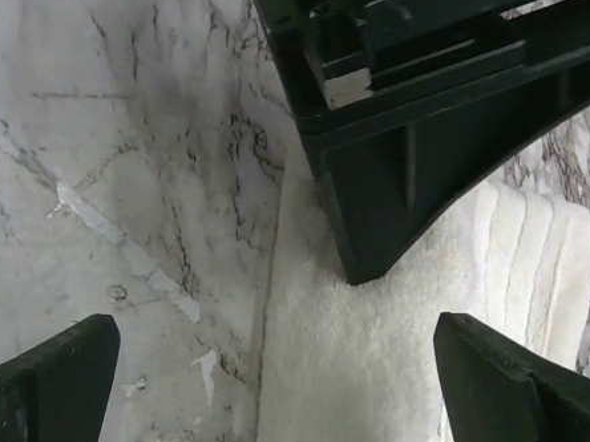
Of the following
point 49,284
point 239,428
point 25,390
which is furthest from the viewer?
point 239,428

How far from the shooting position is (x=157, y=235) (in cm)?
19.3

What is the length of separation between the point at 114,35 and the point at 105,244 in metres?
0.07

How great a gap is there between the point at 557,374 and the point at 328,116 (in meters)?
0.07

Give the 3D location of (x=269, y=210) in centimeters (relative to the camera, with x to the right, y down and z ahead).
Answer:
(-1.0, -0.4, 21.8)

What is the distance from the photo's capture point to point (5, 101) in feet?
0.58

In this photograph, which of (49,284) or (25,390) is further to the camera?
(49,284)

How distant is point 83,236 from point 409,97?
0.370ft

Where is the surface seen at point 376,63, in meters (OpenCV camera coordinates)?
(0.017, -0.032, 0.119)

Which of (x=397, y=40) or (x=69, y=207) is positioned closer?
(x=397, y=40)

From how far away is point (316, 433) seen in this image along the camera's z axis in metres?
0.18

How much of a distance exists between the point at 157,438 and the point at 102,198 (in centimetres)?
7.9

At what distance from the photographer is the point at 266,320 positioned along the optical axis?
0.682 feet

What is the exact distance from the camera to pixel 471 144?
15.2 centimetres

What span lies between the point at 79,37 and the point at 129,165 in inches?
1.74

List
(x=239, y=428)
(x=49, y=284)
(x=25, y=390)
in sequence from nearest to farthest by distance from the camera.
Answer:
1. (x=25, y=390)
2. (x=49, y=284)
3. (x=239, y=428)

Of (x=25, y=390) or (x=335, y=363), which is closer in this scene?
(x=25, y=390)

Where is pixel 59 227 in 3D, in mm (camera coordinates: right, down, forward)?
(-72, 2, 178)

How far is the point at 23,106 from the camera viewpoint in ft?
0.59

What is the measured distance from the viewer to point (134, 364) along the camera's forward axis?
0.597ft

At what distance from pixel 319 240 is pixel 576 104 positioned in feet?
0.30

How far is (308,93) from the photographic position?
0.12m

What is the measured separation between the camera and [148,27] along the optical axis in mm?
205
